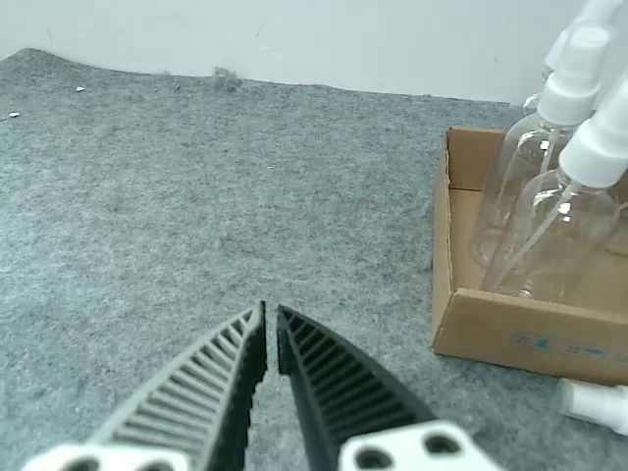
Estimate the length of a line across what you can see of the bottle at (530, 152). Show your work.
Actual size ~ 13.7 cm
Endpoints: (471, 249), (608, 28)
Size in the image = sqrt((608 - 471)**2 + (249 - 28)**2) = 260 px
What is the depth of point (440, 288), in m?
0.23
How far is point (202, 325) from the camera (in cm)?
25.2
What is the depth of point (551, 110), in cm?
20.5
